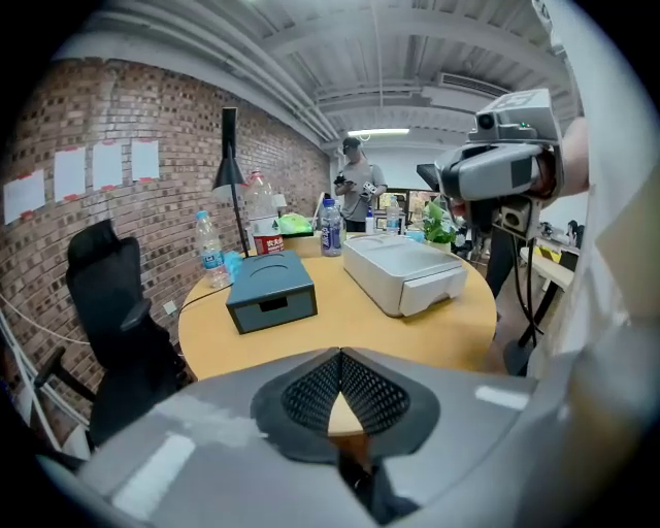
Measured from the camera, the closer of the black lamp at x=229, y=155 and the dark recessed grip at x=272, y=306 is the dark recessed grip.
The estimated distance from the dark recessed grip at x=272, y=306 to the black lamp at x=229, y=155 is 47 centimeters.
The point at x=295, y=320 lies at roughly 27 centimeters from the camera.
